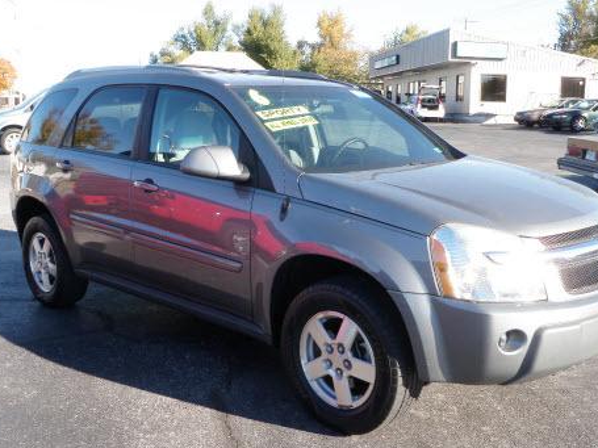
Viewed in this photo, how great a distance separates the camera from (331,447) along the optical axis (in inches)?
129

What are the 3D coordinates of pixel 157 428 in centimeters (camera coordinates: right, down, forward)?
(-72, 104, 347)

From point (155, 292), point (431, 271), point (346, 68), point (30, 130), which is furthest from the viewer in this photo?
point (346, 68)

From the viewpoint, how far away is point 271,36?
7033cm

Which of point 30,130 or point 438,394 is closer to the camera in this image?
point 438,394

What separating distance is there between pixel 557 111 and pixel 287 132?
3101cm

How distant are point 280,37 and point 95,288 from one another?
6783cm

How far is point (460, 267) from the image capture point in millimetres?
2930

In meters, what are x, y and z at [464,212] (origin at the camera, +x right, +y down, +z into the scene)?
(0.76, -0.05, 3.12)

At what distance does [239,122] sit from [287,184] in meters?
0.55

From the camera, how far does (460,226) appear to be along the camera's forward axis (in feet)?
9.82

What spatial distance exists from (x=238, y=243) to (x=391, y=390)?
113 cm

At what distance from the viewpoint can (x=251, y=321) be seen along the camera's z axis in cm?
370

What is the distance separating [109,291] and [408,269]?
3626 millimetres

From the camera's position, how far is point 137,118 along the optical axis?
14.6ft

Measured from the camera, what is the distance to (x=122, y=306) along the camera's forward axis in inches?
215

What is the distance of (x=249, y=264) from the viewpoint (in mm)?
3596

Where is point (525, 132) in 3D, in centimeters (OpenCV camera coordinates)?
(1055, -429, 3162)

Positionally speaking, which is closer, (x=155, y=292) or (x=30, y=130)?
(x=155, y=292)

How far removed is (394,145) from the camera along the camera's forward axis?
4.29m

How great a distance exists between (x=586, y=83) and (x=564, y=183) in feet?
138

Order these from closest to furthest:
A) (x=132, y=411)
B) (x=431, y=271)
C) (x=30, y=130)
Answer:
(x=431, y=271) → (x=132, y=411) → (x=30, y=130)

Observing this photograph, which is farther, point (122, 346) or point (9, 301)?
point (9, 301)
